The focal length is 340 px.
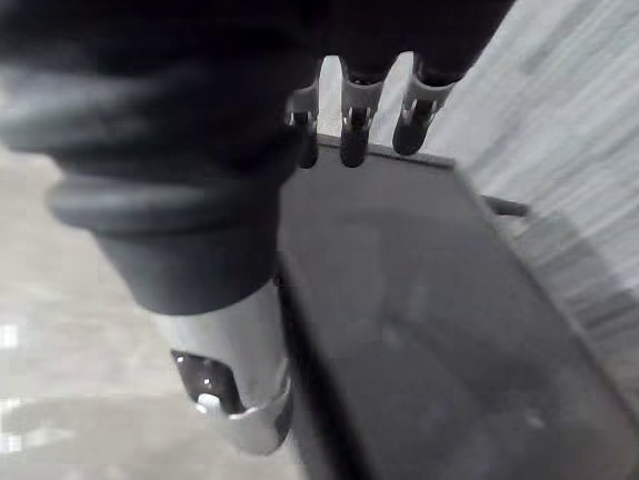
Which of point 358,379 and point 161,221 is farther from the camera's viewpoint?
point 358,379

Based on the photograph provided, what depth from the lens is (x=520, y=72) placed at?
0.64 meters

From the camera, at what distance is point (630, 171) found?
0.53m

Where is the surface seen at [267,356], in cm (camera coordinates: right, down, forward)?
(-1.2, 2.7, 7.8)

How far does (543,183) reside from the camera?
625mm

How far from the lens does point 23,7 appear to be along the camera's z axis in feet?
0.12

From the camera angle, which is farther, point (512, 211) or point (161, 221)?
point (512, 211)

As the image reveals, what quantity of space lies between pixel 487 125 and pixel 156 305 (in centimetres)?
77.8

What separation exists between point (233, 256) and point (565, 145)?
70.7 cm

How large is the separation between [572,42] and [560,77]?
53 millimetres

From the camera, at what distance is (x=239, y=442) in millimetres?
84

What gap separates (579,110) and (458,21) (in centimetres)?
65.7

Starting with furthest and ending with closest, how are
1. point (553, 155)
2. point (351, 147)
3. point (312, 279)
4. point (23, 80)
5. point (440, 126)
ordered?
point (440, 126), point (553, 155), point (312, 279), point (351, 147), point (23, 80)

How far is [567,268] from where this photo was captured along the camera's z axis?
0.61 metres

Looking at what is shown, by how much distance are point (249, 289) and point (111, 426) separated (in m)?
0.19

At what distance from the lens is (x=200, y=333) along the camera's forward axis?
0.207 ft

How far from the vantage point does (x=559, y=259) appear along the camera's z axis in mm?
619

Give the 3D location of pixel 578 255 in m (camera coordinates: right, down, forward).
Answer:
(0.442, 0.026, 0.594)

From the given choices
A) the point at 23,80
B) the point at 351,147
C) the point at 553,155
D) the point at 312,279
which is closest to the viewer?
the point at 23,80

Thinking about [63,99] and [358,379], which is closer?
[63,99]

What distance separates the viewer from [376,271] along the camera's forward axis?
10.38 inches

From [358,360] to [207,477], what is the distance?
0.11 metres

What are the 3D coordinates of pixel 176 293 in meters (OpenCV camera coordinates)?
(-0.026, 0.010, 0.060)
